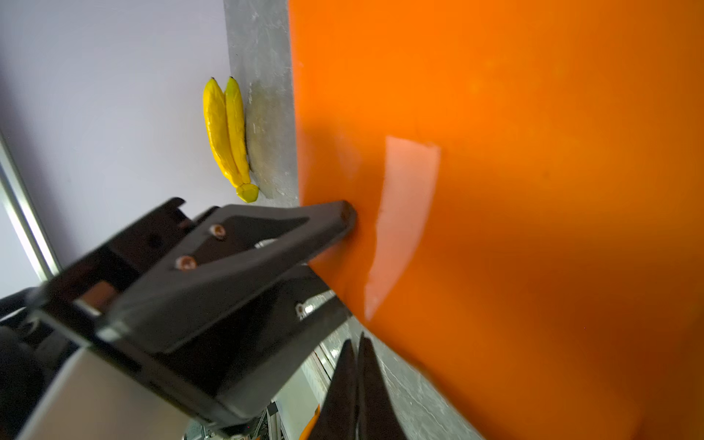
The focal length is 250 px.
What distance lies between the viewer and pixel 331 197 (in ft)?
0.333

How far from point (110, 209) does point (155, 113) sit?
0.222m

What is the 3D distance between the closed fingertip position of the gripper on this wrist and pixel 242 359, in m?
0.049

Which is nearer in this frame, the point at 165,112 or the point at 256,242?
the point at 256,242

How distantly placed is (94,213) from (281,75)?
541 mm

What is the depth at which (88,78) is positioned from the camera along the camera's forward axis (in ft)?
1.516

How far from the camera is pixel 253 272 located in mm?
85

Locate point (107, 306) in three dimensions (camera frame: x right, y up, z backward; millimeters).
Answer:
(-90, -32, -89)

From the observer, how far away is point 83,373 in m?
0.082

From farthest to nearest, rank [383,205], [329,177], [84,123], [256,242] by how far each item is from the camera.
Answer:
[84,123], [256,242], [329,177], [383,205]

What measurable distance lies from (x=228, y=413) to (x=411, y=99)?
129 mm

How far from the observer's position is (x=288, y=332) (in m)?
0.099

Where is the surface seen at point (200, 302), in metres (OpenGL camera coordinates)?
(-0.052, -0.028, -0.082)

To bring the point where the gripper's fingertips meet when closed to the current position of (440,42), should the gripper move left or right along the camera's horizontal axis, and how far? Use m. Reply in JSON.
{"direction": "right", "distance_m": 0.018}

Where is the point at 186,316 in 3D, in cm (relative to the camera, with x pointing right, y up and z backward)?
(-5.7, -3.3, -8.2)

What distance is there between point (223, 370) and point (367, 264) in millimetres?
79

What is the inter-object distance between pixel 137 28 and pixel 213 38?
0.416 feet

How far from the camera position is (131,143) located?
1.709 feet

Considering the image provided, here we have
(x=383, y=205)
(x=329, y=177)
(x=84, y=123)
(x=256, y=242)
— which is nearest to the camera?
(x=383, y=205)

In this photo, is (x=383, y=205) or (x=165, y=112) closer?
(x=383, y=205)

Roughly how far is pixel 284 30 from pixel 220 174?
0.439m

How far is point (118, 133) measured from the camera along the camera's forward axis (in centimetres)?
50.6

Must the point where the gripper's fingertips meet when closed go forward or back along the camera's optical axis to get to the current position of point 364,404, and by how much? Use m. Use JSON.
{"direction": "back", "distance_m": 0.032}

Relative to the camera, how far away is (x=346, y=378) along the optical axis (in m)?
0.071

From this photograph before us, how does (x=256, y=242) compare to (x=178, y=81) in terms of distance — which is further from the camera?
(x=178, y=81)

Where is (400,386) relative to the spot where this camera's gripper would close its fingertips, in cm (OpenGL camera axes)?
(3.9, -9.2, -12.0)

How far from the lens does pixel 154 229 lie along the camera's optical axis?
0.110 m
